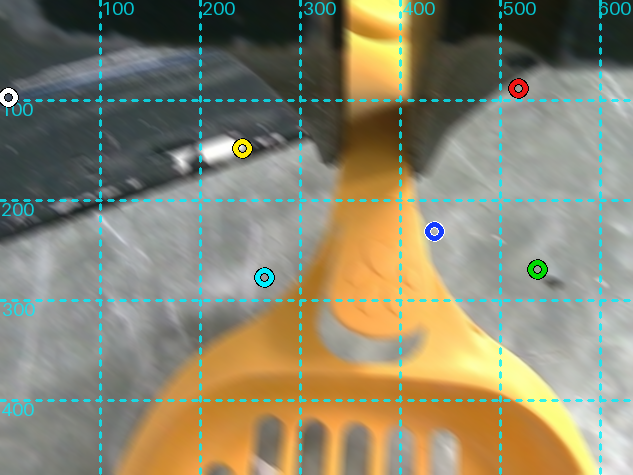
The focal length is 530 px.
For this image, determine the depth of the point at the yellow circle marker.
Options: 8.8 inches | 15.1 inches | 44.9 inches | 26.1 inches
8.8 inches
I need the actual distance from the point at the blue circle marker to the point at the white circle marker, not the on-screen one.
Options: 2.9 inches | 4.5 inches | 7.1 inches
7.1 inches
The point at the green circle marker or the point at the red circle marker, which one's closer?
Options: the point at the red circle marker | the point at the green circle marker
the point at the green circle marker
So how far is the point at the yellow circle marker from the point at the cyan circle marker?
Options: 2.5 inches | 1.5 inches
2.5 inches
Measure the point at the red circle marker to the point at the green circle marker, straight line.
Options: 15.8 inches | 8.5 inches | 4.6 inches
4.6 inches
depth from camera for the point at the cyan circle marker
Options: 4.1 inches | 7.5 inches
7.5 inches
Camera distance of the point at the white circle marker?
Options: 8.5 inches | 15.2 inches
8.5 inches
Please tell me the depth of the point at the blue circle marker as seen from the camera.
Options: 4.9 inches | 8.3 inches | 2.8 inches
8.3 inches
